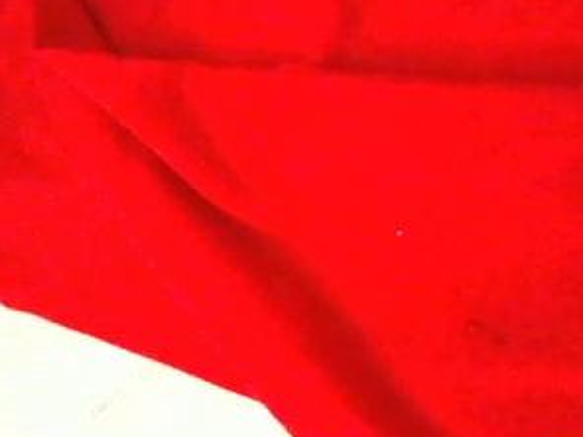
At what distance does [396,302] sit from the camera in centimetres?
19.6

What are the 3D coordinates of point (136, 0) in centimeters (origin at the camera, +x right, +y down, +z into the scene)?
(-4.7, -6.6, 23.9)

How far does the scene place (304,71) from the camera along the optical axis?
0.642 ft

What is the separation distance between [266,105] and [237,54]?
0.066 feet

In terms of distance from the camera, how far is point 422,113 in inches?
6.98

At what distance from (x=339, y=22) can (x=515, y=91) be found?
50mm

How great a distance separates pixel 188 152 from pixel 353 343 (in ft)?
0.24

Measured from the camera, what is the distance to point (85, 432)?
13.21 inches

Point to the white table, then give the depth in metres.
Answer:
(28, 402), 0.364 metres

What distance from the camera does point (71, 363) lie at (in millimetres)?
329

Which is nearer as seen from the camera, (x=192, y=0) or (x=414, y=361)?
(x=414, y=361)

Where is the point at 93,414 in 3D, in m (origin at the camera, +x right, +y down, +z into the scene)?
(-0.081, 0.081, 0.328)

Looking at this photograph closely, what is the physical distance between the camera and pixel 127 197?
0.24 m

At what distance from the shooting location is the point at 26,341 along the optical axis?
1.154ft

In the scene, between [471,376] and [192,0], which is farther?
[192,0]

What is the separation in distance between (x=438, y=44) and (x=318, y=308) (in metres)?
0.08

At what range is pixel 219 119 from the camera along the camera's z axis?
0.21 meters

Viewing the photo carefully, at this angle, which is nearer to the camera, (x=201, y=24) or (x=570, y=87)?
(x=570, y=87)
